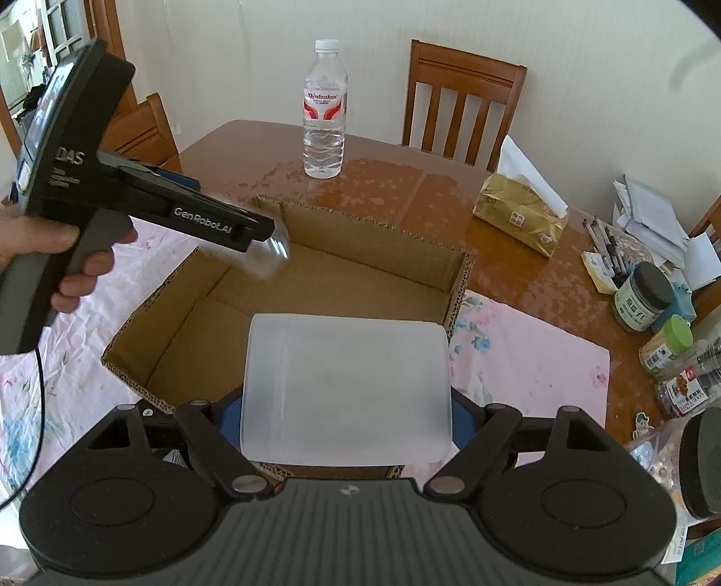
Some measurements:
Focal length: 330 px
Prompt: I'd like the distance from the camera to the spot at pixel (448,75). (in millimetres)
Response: 866 millimetres

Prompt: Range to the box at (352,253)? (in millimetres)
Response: 370 millimetres

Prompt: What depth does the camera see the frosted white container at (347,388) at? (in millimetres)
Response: 116 millimetres

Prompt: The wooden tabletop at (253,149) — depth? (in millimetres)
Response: 567 millimetres

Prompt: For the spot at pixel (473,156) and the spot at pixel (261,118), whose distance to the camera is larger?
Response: the spot at pixel (261,118)

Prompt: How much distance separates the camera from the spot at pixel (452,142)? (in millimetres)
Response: 1045 millimetres

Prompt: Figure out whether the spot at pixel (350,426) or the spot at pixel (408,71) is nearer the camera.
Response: the spot at pixel (350,426)

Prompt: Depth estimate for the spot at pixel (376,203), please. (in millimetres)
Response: 468 millimetres

